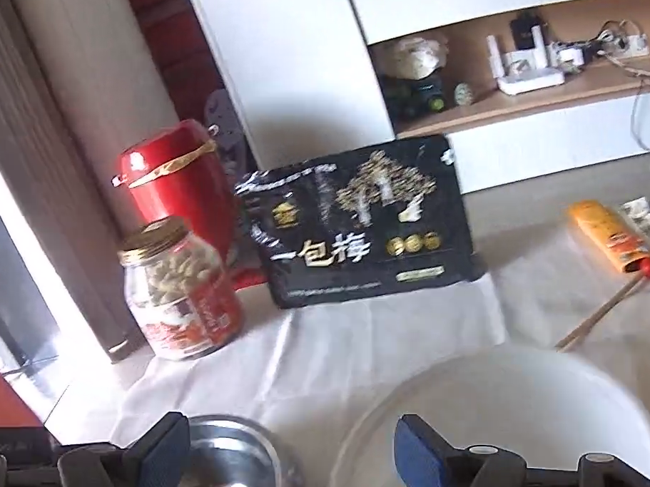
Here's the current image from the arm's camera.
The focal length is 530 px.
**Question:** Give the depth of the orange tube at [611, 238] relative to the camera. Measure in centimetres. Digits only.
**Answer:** 48.1

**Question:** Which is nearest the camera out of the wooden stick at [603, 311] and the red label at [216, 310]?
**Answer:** wooden stick

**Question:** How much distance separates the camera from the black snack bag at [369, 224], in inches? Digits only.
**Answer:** 21.8

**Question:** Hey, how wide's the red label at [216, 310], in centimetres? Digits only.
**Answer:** 6.8

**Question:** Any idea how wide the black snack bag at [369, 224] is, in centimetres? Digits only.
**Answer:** 16.0

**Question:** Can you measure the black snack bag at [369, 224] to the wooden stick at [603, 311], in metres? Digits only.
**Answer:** 0.256

